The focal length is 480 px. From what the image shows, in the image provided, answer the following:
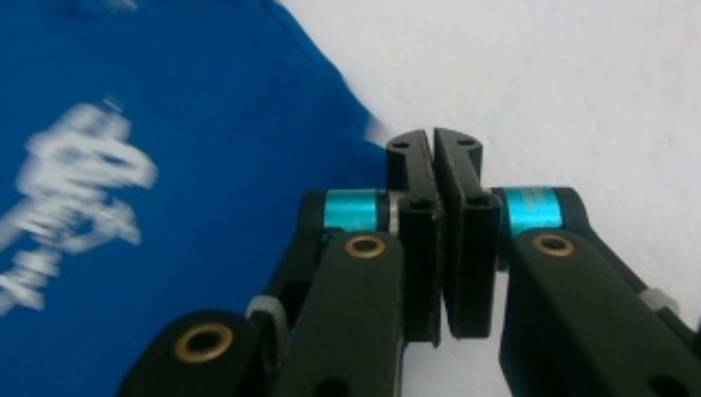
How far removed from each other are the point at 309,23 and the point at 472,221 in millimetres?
172

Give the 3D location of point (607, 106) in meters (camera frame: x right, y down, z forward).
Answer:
(0.095, -0.034, 0.169)

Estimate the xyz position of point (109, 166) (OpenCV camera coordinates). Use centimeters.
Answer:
(-10.0, -1.4, 20.5)

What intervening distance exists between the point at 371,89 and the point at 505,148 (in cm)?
6.1

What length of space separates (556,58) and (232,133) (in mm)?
134

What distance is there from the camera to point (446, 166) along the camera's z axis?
0.319 ft

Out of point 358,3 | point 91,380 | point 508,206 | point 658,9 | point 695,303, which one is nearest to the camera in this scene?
point 508,206

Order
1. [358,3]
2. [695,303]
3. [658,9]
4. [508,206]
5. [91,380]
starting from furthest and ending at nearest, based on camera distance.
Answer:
[358,3] → [658,9] → [91,380] → [695,303] → [508,206]

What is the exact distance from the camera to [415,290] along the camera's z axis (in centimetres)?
8.6

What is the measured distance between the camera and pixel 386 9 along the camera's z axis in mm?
218

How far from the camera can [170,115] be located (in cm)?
21.0

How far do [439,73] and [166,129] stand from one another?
118 millimetres

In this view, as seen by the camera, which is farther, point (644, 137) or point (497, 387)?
point (644, 137)

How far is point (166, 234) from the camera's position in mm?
181

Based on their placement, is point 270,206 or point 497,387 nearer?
point 497,387

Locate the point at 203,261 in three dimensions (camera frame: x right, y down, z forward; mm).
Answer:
(-51, 22, 171)

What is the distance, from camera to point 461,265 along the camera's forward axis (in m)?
0.084

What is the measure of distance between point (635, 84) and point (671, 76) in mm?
13

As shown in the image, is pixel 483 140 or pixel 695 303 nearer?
pixel 695 303

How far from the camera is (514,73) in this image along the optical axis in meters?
0.186

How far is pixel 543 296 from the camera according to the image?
2.41 inches

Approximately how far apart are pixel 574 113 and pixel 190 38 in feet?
0.572

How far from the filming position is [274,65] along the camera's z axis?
0.207m
